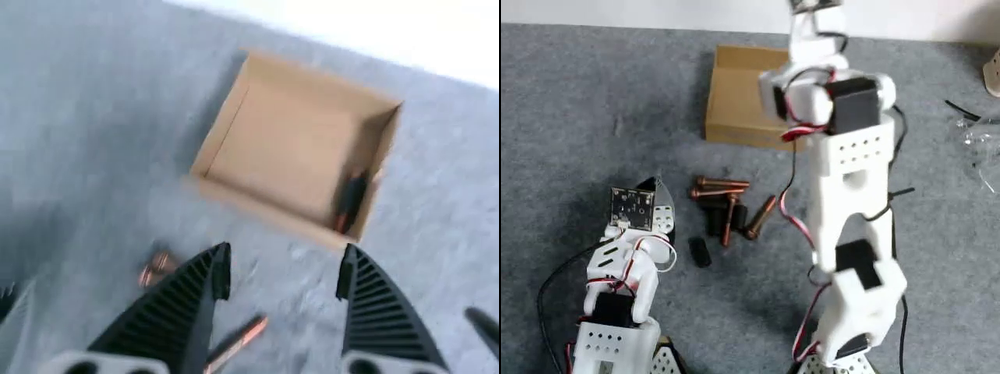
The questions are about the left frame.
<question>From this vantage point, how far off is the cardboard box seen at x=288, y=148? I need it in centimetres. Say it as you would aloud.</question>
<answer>Thirty-six centimetres</answer>
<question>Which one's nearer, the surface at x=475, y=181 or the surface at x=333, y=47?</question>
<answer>The surface at x=475, y=181</answer>
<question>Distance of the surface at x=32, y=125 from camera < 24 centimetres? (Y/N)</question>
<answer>N</answer>
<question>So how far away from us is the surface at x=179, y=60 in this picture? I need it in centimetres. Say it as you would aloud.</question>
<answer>Forty centimetres</answer>
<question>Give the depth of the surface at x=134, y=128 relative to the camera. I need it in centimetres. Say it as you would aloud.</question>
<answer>Thirty-seven centimetres</answer>
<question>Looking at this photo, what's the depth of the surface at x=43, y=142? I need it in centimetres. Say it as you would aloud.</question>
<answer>Thirty-six centimetres</answer>
